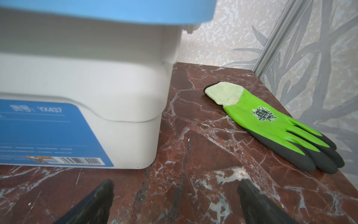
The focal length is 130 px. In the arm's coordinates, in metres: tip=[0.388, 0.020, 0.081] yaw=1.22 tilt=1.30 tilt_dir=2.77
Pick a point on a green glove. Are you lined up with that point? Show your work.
Green glove: pixel (271, 124)
Going straight down, the gripper lands at: (166, 210)
Offset right in the picture ≈ 0.187 m
Offset up in the picture ≈ 0.122 m
Picture right, in the arm's axes = (cos(yaw), sin(yaw)) = (cos(1.22), sin(1.22)) = (0.344, 0.939)
Picture up, in the arm's axes = (-sin(yaw), cos(yaw)) = (-0.939, 0.344)
Move = offset right · picture right + offset up · picture up = 0.187 · (0.344, 0.939) + 0.122 · (-0.939, 0.344) = (-0.050, 0.218) m
Goal = tip + move = (0.388, 0.020) + (-0.050, 0.218) = (0.338, 0.238) m
Distance to move = √((-0.050)² + 0.218²) = 0.224 m
Lined up (within 0.02 m)? 0.224 ≥ 0.02, so no
